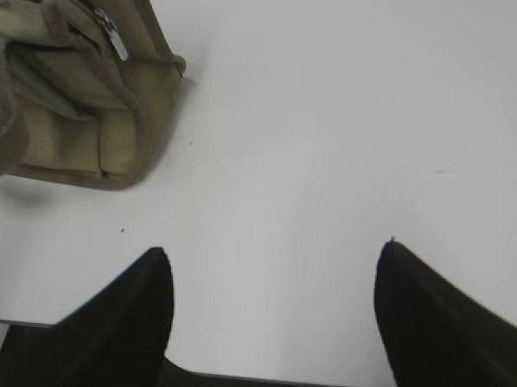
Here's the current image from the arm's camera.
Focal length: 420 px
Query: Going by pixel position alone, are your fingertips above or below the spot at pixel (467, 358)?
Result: above
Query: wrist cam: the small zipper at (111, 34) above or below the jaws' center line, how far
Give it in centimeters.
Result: up 4.9 centimeters
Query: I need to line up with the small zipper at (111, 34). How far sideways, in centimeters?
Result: left 11.3 centimeters
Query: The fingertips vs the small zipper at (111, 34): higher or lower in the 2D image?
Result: lower
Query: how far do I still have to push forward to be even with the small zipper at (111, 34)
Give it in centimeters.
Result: 23.1 centimeters
